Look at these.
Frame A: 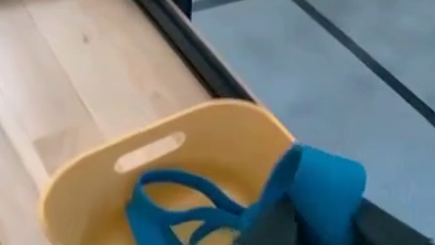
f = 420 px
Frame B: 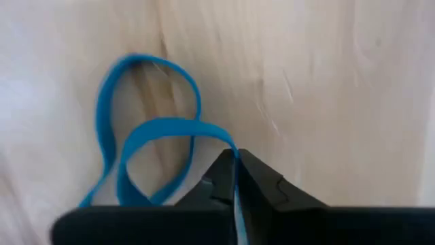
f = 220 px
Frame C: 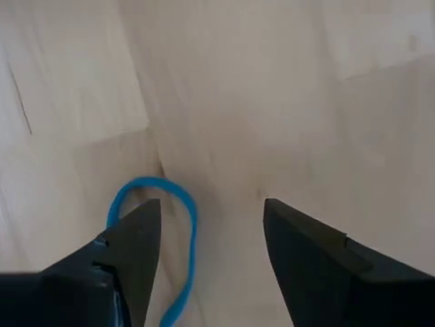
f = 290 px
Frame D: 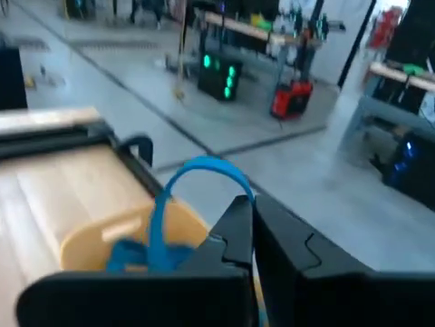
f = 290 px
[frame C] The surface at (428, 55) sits 0.15 metres from the camera.
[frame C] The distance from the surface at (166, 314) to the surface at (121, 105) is 0.12 metres.
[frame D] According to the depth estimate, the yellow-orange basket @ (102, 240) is 0.32 metres from the camera.
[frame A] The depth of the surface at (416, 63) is 1.82 metres.
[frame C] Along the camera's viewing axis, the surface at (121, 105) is 0.15 metres out.
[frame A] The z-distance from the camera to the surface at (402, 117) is 1.59 metres.
